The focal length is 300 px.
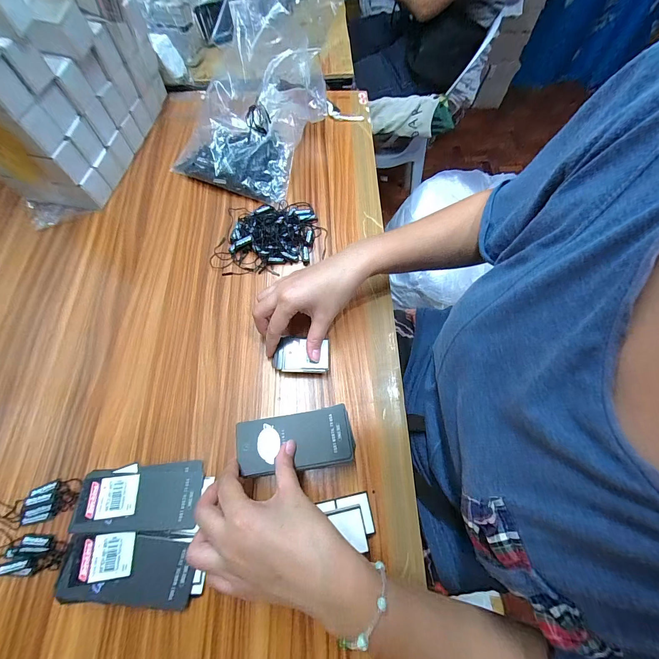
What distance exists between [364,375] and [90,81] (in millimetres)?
520

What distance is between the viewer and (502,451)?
206 mm

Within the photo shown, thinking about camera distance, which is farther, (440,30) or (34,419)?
(440,30)

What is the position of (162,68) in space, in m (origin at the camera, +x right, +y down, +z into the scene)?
(-0.281, -0.438, 0.510)

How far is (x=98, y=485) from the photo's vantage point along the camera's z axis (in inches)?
11.46

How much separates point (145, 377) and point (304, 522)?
0.821 ft

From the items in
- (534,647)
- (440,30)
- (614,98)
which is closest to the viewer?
(614,98)

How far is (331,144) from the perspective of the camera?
520mm

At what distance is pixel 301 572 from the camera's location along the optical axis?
20.5 centimetres

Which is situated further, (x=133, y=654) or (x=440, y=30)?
(x=440, y=30)

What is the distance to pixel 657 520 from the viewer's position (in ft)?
0.417

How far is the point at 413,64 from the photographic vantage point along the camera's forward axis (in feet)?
2.892

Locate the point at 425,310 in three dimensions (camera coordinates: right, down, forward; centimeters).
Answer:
(15.9, -3.1, 50.3)

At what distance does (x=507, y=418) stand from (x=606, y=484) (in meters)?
0.065

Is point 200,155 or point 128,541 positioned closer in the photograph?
point 128,541

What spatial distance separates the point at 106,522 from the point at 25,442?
0.146 meters

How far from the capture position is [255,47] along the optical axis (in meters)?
0.458

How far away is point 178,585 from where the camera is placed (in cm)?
27.0

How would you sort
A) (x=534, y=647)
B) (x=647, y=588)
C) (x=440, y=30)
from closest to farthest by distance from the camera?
(x=647, y=588) < (x=534, y=647) < (x=440, y=30)

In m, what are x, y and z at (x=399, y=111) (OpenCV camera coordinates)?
(0.223, -0.693, 0.962)

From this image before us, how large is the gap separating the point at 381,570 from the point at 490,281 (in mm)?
235

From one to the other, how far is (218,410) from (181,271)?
0.199m

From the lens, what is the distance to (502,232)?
0.954 feet
